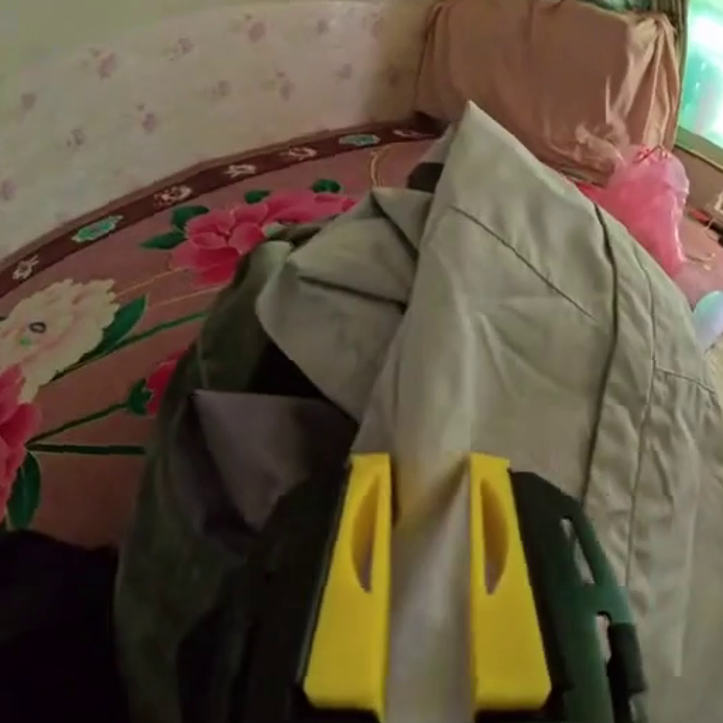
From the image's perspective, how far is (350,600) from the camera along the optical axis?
0.068 meters

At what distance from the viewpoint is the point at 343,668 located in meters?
0.055

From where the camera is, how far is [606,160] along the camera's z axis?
147.1cm

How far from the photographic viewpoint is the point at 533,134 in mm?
1538

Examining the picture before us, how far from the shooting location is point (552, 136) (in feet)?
4.978

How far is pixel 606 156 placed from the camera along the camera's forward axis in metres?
1.475

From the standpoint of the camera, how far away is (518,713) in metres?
0.045

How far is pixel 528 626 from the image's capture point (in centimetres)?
5.8

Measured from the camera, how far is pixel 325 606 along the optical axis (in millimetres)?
68
